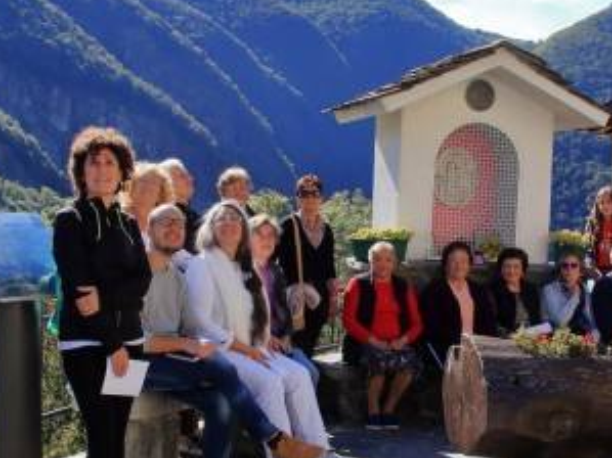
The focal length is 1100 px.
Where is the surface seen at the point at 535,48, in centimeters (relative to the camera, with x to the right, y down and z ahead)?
(1396, -1102, 6684)

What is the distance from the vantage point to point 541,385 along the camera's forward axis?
581cm

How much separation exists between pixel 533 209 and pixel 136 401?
16.0 feet

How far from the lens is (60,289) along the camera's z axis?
4.88 meters

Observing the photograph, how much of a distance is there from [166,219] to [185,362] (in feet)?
2.47

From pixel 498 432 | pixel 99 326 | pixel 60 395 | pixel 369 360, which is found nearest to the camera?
pixel 99 326

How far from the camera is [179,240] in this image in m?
5.61

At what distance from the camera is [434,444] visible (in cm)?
741

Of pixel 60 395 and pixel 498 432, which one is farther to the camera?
pixel 60 395

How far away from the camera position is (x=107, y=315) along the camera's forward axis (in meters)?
4.79

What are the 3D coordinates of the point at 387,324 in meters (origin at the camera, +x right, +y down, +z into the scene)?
(0.59, 0.69, 7.89)

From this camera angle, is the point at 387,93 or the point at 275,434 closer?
the point at 275,434

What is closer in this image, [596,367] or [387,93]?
[596,367]

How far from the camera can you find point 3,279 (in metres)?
4.71

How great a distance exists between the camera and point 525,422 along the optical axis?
18.9 feet

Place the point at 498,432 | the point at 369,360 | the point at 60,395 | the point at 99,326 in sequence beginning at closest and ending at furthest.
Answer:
the point at 99,326, the point at 498,432, the point at 369,360, the point at 60,395

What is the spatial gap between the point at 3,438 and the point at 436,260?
4.91 m

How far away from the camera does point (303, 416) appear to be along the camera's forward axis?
20.1 feet

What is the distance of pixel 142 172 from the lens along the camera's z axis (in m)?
5.76

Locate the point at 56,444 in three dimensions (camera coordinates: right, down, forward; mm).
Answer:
(-3279, 2842, 14481)

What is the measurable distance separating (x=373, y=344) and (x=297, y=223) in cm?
107

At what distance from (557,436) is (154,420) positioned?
217cm

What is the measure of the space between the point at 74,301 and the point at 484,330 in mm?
3898
